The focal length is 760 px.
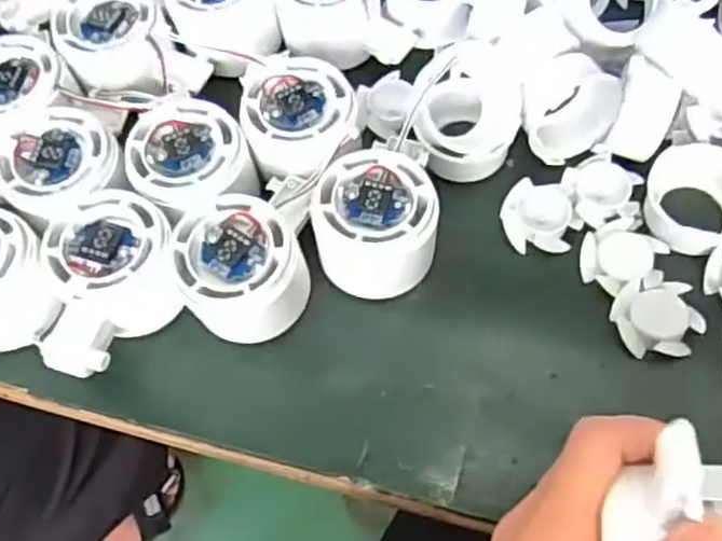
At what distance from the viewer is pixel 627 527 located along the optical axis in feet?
0.76

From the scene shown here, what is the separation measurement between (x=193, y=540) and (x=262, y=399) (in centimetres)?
75.4

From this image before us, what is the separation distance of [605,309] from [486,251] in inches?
2.62

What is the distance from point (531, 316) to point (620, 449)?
0.425 feet

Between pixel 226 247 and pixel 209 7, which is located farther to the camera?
pixel 209 7

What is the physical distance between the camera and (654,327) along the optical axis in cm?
34.8

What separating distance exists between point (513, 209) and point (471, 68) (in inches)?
3.14

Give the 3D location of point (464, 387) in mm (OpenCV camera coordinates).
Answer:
(50, 56, 359)

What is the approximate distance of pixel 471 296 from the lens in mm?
377

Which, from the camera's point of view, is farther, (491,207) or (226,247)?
(491,207)

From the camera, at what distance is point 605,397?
350 mm

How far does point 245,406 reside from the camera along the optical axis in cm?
36.2

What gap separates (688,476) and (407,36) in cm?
29.3

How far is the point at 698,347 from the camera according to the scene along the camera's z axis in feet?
1.15

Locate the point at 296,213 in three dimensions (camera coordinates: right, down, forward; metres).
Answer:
(-0.032, -0.028, 0.375)

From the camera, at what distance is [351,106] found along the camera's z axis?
37.8 centimetres

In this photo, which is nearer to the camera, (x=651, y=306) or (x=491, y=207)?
(x=651, y=306)

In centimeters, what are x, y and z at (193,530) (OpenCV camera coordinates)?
(-22.6, 35.2, 103.3)

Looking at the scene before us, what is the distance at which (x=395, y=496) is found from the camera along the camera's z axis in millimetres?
339

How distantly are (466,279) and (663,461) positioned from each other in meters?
0.17

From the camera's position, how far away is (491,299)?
1.233 ft
